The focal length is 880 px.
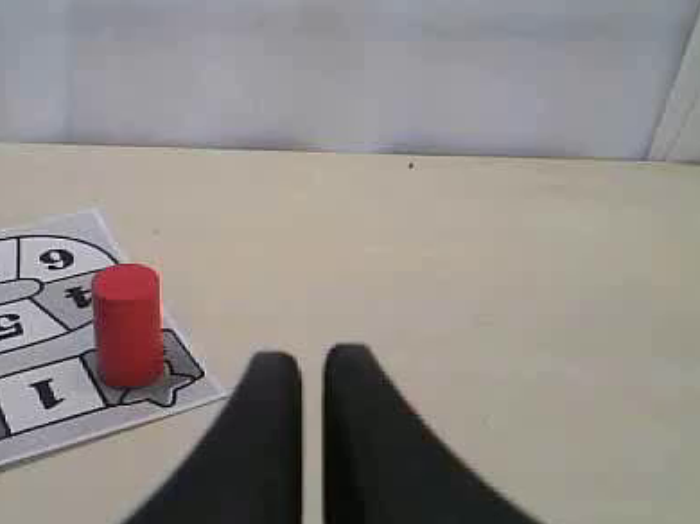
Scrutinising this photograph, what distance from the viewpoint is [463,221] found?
623 mm

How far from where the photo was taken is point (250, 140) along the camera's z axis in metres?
0.712

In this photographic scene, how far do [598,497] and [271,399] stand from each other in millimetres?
343

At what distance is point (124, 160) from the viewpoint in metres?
0.673

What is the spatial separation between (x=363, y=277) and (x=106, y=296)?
18.3 cm

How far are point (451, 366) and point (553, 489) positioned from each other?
90mm

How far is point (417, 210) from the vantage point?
0.635 metres

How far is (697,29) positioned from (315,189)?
0.309m

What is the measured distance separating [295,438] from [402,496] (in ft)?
0.066

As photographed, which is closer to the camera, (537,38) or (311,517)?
(311,517)

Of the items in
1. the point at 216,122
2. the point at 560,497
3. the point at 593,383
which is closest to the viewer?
the point at 560,497

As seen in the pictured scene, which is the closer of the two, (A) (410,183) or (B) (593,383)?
(B) (593,383)

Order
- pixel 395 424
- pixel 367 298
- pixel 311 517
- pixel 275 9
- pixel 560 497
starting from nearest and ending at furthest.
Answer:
1. pixel 395 424
2. pixel 311 517
3. pixel 560 497
4. pixel 367 298
5. pixel 275 9

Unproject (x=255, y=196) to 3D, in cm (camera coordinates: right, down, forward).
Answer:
(-6.8, -4.7, 63.7)

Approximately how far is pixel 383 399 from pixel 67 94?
640 millimetres

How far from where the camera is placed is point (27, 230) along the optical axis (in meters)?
0.571

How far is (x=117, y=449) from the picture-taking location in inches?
16.06

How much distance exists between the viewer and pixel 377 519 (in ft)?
0.249

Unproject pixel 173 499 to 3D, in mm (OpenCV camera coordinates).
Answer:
(-15, 21, 78)

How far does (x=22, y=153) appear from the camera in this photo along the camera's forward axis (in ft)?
2.209

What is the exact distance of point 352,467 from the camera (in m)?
0.088

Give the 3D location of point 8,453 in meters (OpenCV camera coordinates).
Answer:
(-0.156, 0.087, 0.400)

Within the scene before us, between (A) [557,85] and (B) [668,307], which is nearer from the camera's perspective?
(B) [668,307]
